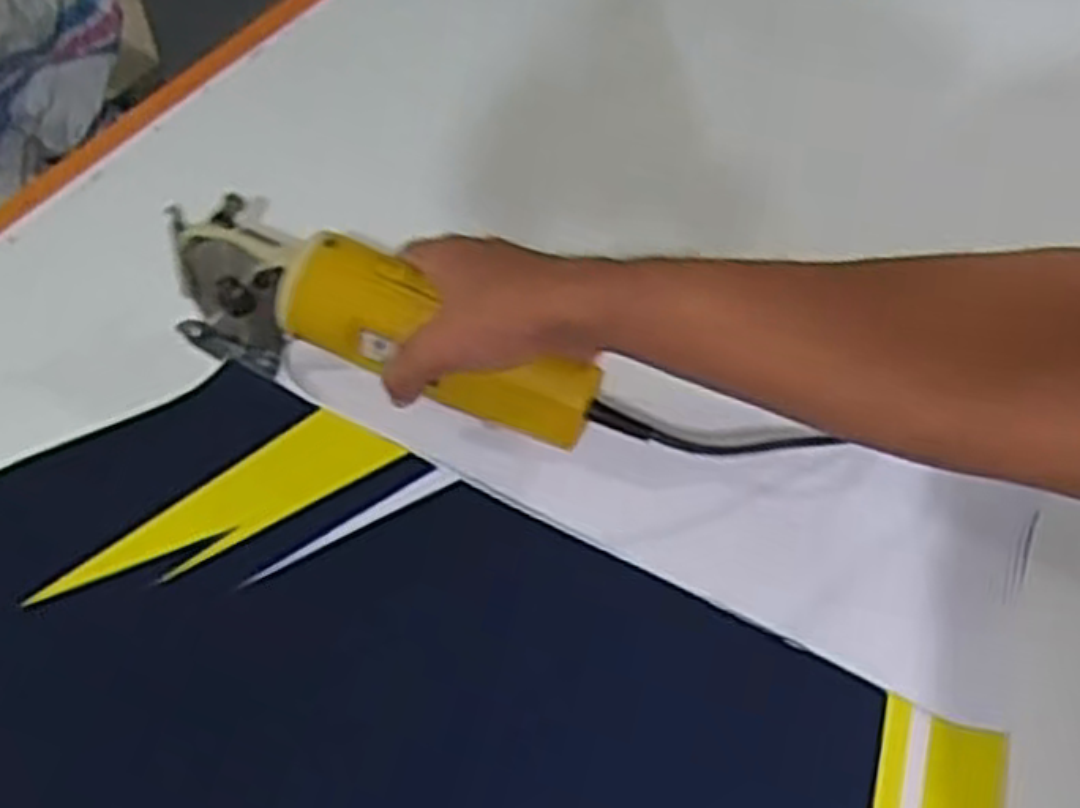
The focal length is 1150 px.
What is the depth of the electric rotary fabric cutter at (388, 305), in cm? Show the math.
Opposite edges: (175, 247), (598, 406)
Actual span parallel to the image plane ~ 23.9 cm
Span in pixels = sqrt((598 - 175)**2 + (406 - 247)**2) = 452 px
Depth = focal length * actual span / span in pixels = 1150 * 23.9 / 452 = 60.8 cm
